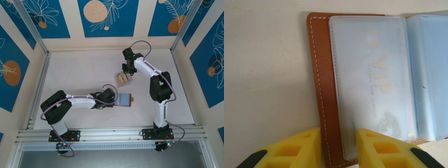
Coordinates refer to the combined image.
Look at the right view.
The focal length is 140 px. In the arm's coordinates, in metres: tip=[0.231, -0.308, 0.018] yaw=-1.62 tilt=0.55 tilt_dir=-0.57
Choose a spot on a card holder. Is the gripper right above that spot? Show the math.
Card holder: pixel (320, 69)
Going straight down, the gripper lands at: (338, 134)
Gap right in the picture ≈ -0.012 m
Gap up in the picture ≈ 0.043 m
Picture right, in the arm's axes = (cos(yaw), sin(yaw)) = (cos(-1.62), sin(-1.62)) = (-0.049, -0.999)
Picture up, in the arm's axes = (-sin(yaw), cos(yaw)) = (0.999, -0.049)
Move = gap right × picture right + gap up × picture up = -0.012 × (-0.049, -0.999) + 0.043 × (0.999, -0.049) = (0.044, 0.010) m
Goal = tip + move = (0.231, -0.308) + (0.044, 0.010) = (0.275, -0.298) m
Distance to move = √(0.044² + 0.010²) = 0.045 m
Lined up (within 0.02 m)? 0.045 ≥ 0.02, so no
